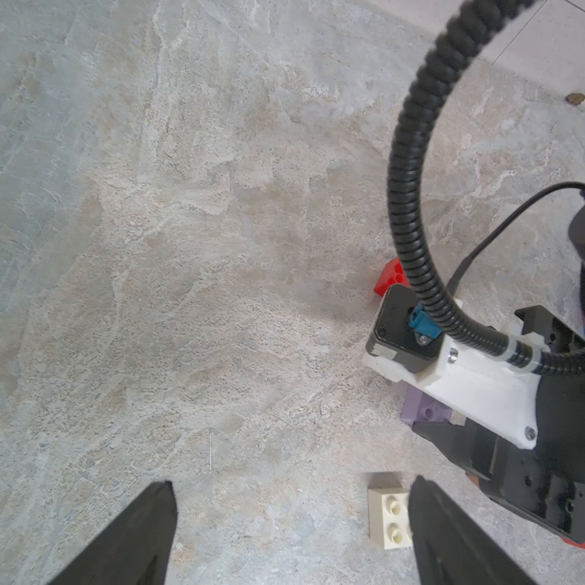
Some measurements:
Q: Would moving the gripper 10 cm in its pointing direction leave it still before the small cream square studded brick? Reply YES or NO.
A: NO.
Q: Could you tell me how far to the left or right the small cream square studded brick is from the fingers, in cm? Answer in a sentence.
A: To line the gripper up with the small cream square studded brick, it needs to move 6.4 cm right.
